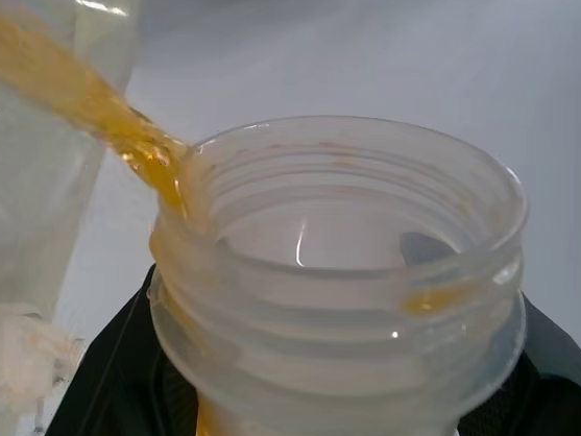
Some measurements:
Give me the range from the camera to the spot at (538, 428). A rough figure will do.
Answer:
0.06 m
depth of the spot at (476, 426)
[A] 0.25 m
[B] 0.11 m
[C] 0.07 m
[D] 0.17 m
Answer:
C
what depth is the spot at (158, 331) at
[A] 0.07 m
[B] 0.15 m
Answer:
A
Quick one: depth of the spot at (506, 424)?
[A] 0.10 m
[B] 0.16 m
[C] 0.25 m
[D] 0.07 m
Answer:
D
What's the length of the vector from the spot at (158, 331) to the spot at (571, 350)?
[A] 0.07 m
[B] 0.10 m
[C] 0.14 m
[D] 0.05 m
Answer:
A
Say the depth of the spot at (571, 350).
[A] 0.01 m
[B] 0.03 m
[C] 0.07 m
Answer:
C
